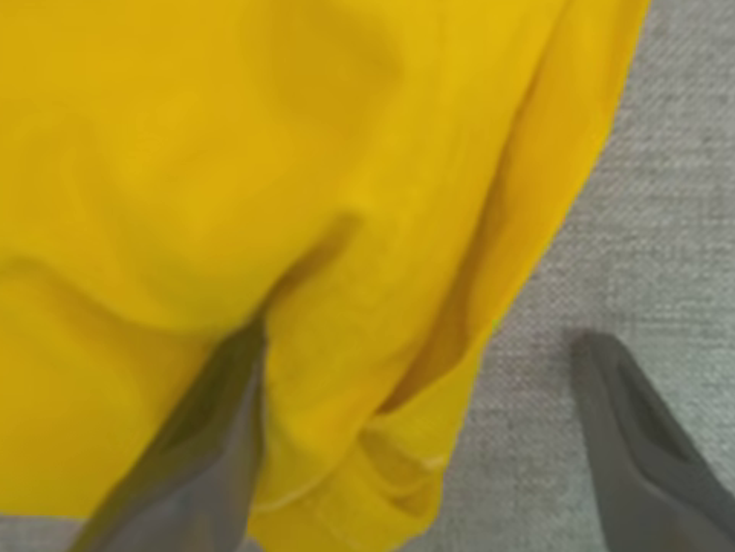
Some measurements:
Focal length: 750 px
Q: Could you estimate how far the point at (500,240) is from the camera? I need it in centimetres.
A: 8.8 cm.
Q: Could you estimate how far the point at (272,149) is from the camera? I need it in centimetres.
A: 8.8 cm.
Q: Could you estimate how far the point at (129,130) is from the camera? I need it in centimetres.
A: 9.1 cm.
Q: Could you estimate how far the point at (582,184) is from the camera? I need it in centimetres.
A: 9.3 cm.
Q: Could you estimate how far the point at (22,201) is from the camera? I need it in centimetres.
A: 9.2 cm.
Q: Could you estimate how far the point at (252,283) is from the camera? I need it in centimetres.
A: 8.9 cm.
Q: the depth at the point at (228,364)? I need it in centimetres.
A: 9.0 cm.
